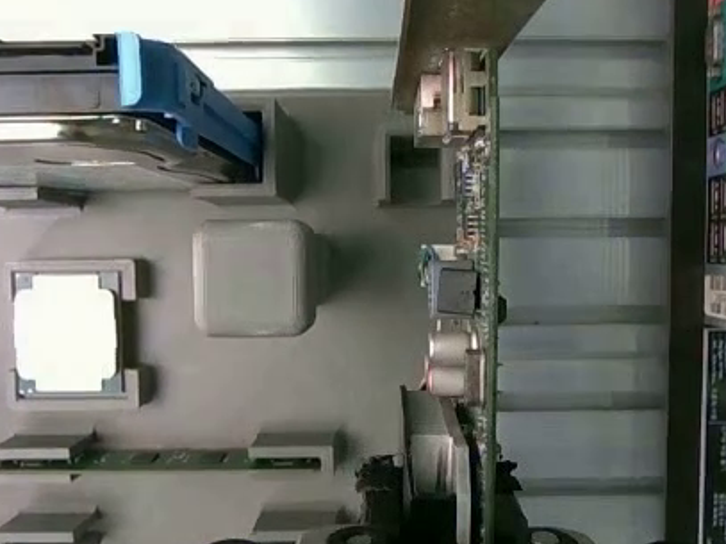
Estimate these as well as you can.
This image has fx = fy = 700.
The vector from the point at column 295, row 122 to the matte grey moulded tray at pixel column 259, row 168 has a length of 0.04 metres.
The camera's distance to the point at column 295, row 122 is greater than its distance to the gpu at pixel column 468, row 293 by 0.17 metres.
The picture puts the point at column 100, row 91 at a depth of 0.17 metres.
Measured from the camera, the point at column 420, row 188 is 0.29 metres away.
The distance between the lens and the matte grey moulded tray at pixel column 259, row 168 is 0.28 metres.
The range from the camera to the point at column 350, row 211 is 0.31 metres.
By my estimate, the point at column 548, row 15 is 0.31 metres from the camera.
